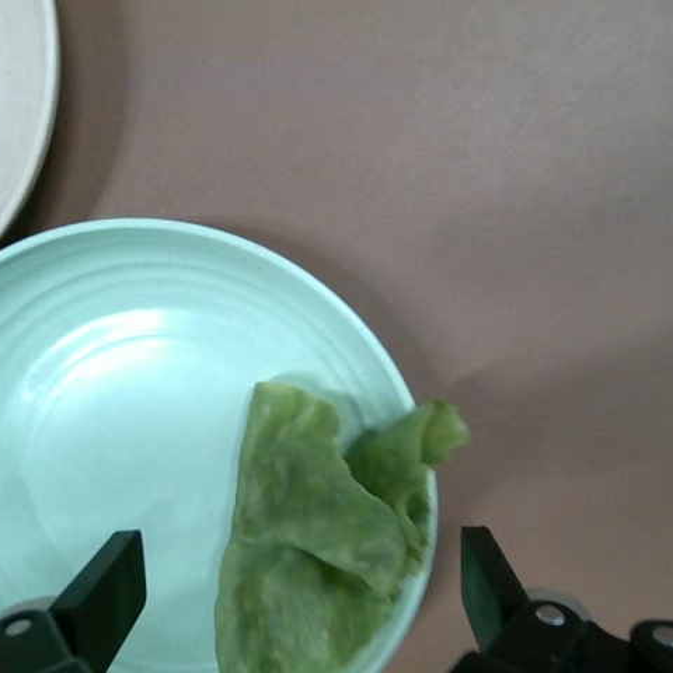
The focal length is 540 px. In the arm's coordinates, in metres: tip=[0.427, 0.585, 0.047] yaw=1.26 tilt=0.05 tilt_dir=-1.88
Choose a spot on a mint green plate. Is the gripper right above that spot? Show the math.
Mint green plate: pixel (72, 422)
Spot straight below the gripper: (306, 526)
Gap right in the image ≈ -0.092 m
Gap up in the image ≈ 0.024 m
Image right, in the arm's axes = (cos(yaw), sin(yaw)) = (cos(1.26), sin(1.26)) = (0.306, 0.952)
Image up, in the arm's axes = (-sin(yaw), cos(yaw)) = (-0.952, 0.306)
Move = gap right * image right + gap up * image up = -0.092 * (0.306, 0.952) + 0.024 * (-0.952, 0.306) = (-0.051, -0.080) m
Goal = tip + move = (0.427, 0.585) + (-0.051, -0.080) = (0.376, 0.505) m
Length of the move = sqrt((-0.051)^2 + (-0.080)^2) = 0.095 m
Lined up (within 0.02 m)? 0.095 >= 0.02, so no
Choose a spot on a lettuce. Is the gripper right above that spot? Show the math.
Lettuce: pixel (324, 540)
Spot straight below the gripper: (306, 526)
Gap right in the image ≈ 0.006 m
Gap up in the image ≈ -0.003 m
Image right, in the arm's axes = (cos(yaw), sin(yaw)) = (cos(1.26), sin(1.26)) = (0.306, 0.952)
Image up, in the arm's axes = (-sin(yaw), cos(yaw)) = (-0.952, 0.306)
Move = gap right * image right + gap up * image up = 0.006 * (0.306, 0.952) + (-0.003) * (-0.952, 0.306) = (0.005, 0.005) m
Goal = tip + move = (0.427, 0.585) + (0.005, 0.005) = (0.432, 0.590) m
Length of the move = sqrt(0.005^2 + 0.005^2) = 0.007 m
Lined up (within 0.02 m)? 0.007 < 0.02, so yes
